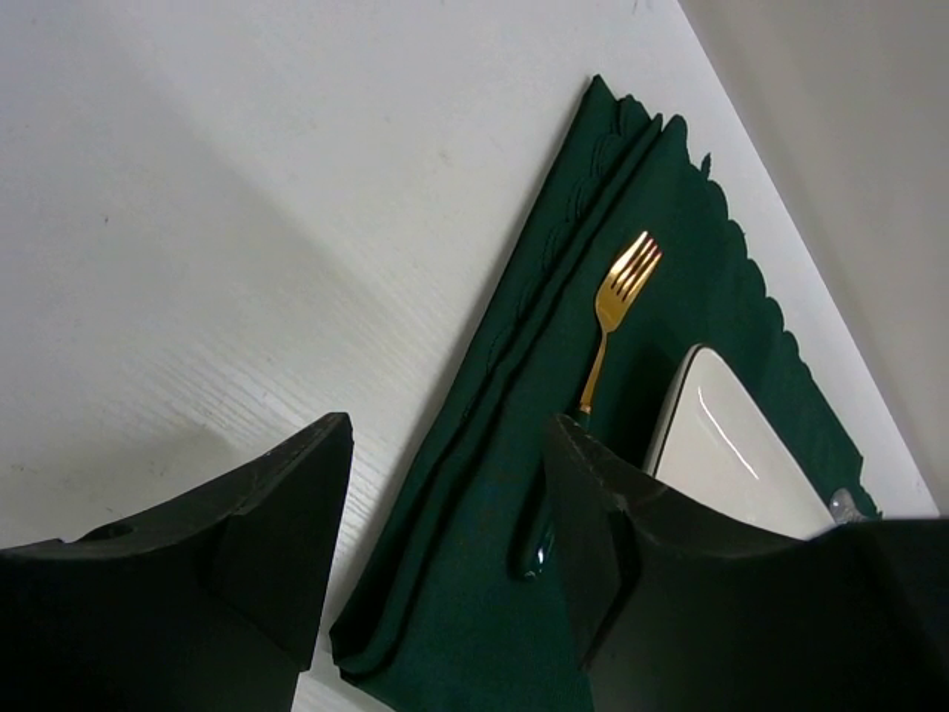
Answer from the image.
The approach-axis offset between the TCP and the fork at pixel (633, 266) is 15.9 centimeters.
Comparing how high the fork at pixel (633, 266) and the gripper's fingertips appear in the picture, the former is higher.
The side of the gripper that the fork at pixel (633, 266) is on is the right.
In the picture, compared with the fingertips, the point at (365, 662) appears lower.
